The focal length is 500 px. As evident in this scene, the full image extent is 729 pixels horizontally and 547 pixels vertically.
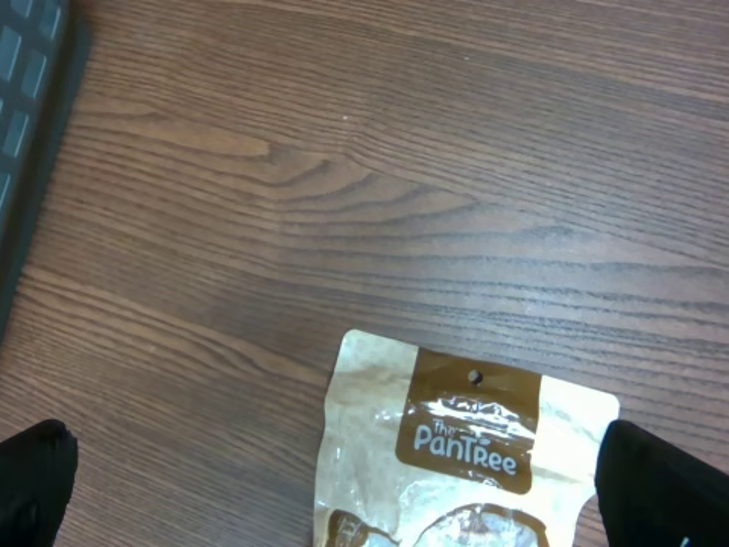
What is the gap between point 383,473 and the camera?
10.99 inches

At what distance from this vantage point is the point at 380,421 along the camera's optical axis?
289mm

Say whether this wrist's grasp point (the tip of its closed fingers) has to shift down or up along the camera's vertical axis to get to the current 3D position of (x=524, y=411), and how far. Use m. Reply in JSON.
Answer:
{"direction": "down", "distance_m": 0.042}

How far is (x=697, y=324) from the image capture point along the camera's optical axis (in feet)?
0.92

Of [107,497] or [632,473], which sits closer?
[632,473]

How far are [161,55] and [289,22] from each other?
8.9 centimetres

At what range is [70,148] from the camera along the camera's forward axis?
32.0 centimetres

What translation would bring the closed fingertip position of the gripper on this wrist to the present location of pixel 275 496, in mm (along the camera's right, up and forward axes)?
(-45, -98, 194)

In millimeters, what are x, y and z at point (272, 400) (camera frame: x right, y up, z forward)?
(-56, -76, 294)

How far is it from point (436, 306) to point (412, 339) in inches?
0.95

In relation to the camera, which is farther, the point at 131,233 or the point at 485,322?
the point at 131,233

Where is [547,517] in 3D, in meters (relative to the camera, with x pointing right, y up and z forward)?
(0.095, -0.128, 0.264)

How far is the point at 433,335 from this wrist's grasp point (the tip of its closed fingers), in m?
0.20

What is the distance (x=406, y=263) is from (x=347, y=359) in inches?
2.63

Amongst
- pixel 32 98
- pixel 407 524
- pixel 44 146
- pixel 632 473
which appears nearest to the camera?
pixel 632 473

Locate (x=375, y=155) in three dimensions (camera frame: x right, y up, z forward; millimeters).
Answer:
(6, 72, 304)

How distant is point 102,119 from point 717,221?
381mm

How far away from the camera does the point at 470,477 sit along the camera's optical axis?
0.863ft

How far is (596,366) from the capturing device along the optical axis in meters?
0.28

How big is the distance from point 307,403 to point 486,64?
231mm

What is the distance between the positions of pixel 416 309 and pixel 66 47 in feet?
0.93

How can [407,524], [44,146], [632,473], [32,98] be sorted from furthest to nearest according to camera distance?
[44,146], [32,98], [407,524], [632,473]

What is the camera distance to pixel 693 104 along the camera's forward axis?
0.29 m

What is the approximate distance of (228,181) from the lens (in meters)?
0.31

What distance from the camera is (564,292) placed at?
28.8 centimetres

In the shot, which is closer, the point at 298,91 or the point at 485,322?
the point at 485,322

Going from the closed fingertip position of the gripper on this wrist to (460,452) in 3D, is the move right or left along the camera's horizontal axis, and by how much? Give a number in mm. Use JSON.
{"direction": "right", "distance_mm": 59}
